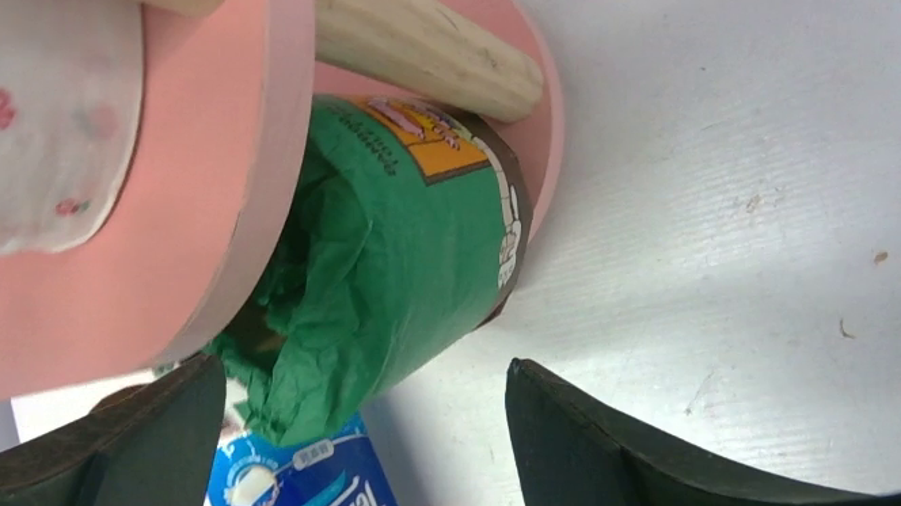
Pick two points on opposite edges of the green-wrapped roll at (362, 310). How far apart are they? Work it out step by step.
True size: about 12.8 cm
Endpoints: (306, 440), (448, 114)
Size in pixels = sqrt((448 - 306)^2 + (440 - 114)^2) = 356 px
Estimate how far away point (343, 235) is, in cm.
16.8
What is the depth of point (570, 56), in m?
0.271
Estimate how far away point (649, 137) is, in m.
0.255
